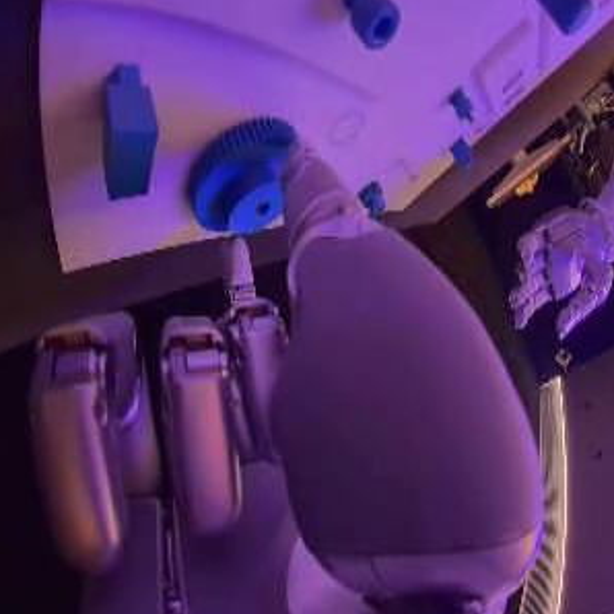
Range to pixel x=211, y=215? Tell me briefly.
The depth is 12.6 cm.
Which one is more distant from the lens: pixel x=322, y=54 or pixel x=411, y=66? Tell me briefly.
Pixel x=411, y=66 lies farther out.
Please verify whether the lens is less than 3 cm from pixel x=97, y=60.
no
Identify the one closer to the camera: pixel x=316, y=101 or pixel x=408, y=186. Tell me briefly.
Pixel x=316, y=101 is closer to the camera.
